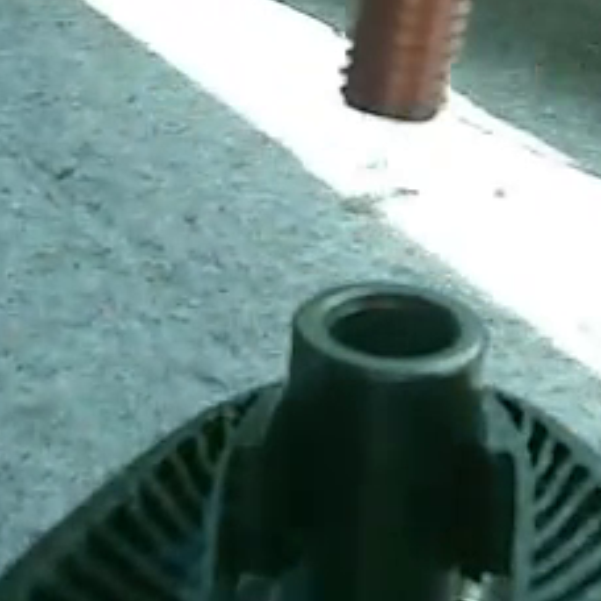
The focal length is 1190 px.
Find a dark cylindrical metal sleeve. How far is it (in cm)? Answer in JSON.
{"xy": [375, 428], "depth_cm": 10.6}
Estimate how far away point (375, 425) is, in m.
0.106
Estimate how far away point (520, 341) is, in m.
0.339
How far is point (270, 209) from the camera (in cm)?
37.8
